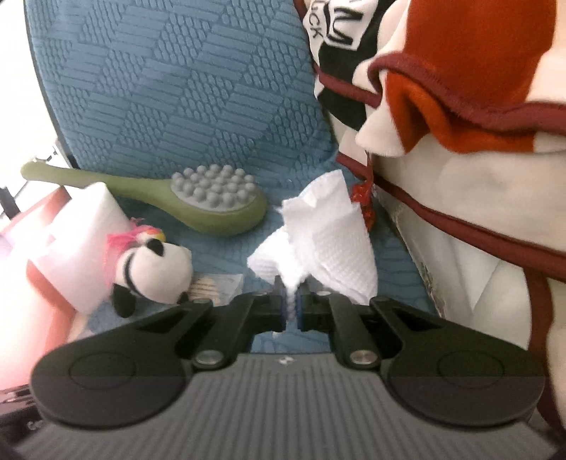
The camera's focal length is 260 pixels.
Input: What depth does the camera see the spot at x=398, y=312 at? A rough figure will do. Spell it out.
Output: eighty-one millimetres
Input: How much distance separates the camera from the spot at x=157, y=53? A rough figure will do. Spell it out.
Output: two hundred thirty-four millimetres
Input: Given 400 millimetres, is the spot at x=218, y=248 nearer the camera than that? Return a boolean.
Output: true
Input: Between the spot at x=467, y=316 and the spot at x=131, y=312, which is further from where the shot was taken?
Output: the spot at x=131, y=312
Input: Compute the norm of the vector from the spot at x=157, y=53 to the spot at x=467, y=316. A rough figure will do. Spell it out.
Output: three hundred ninety millimetres
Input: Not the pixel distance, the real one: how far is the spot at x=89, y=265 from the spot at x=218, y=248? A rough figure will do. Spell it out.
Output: one hundred fifty-four millimetres
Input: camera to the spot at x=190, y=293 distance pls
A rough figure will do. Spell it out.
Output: two hundred twenty-nine millimetres
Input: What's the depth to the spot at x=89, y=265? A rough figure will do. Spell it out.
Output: two hundred twenty-five millimetres
